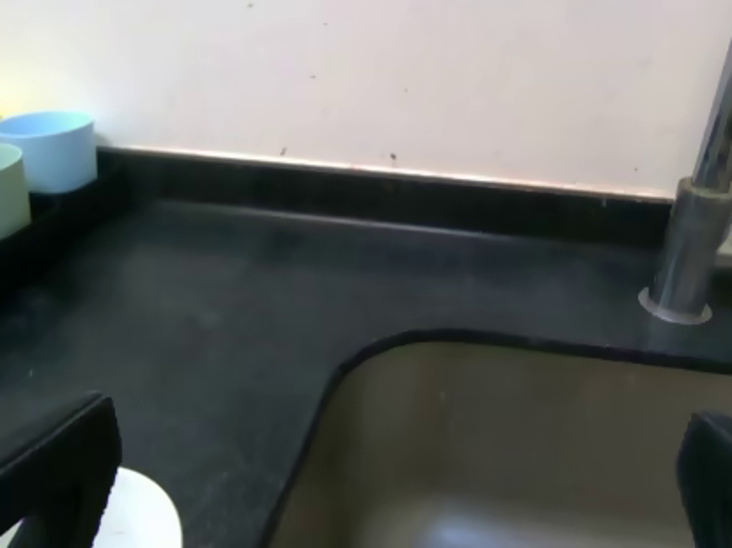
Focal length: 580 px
<question>Quick check: fingertips to the faucet, along the approach axis, how far in m?</question>
<answer>approximately 0.259 m</answer>
<question>Tell me whether the faucet is left or right of the end effector.</question>
<answer>right</answer>
